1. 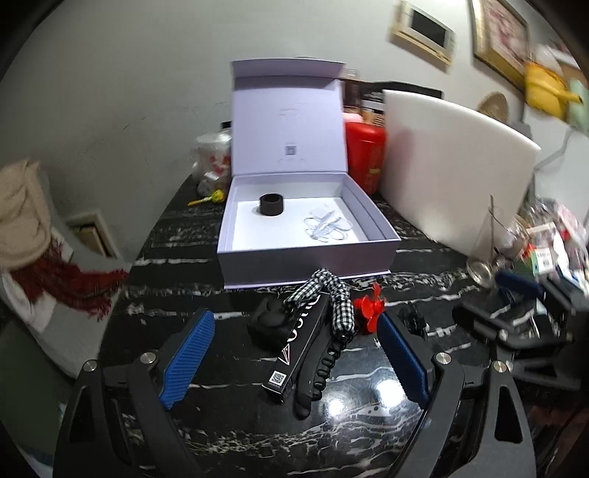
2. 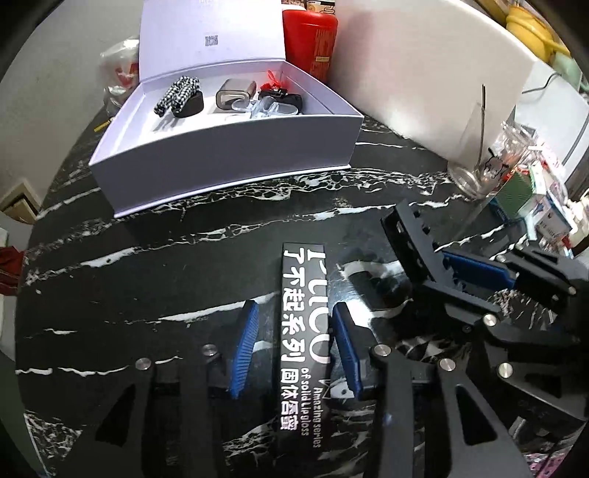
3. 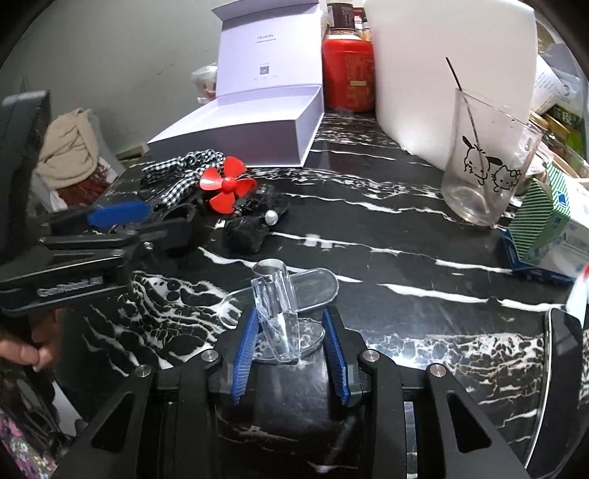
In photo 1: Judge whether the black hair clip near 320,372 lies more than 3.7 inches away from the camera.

Yes

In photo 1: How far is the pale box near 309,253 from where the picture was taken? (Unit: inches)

Approximately 10.0 inches

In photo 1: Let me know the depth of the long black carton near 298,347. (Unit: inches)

Approximately 7.4 inches

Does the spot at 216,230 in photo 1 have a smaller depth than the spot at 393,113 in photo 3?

No

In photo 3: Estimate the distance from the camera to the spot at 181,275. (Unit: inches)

Approximately 6.5 inches

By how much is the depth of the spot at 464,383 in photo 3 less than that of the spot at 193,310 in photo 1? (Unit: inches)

6.2 inches

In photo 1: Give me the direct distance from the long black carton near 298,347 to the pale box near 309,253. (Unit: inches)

Approximately 4.2 inches

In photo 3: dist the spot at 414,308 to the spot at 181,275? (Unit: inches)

Approximately 6.8 inches

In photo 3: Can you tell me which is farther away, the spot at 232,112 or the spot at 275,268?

The spot at 232,112

